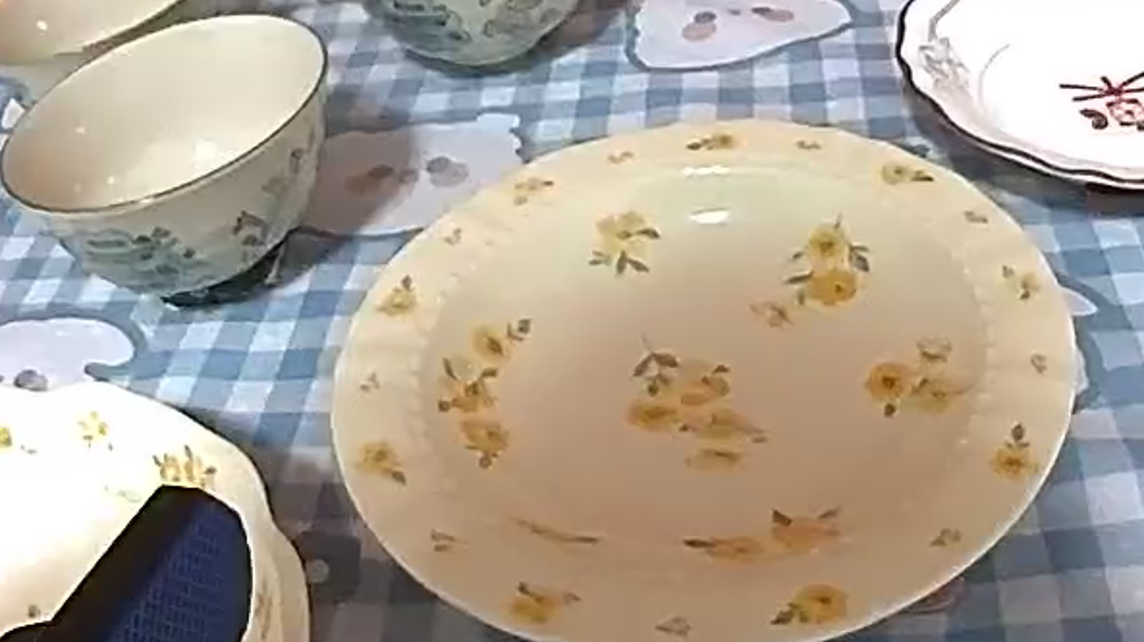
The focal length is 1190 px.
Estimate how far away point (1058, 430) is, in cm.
29.0
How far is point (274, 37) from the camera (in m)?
0.422
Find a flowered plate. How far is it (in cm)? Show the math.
Location: (701, 384)
Opposite edges: (334, 391), (1071, 391)
Span in the image = 1071 - 334 = 737 px
Real span ≈ 20.3 cm
Depth = focal length × real span / span in the image = 1190 × 20.3 / 737 = 32.8 cm
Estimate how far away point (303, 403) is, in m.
0.364
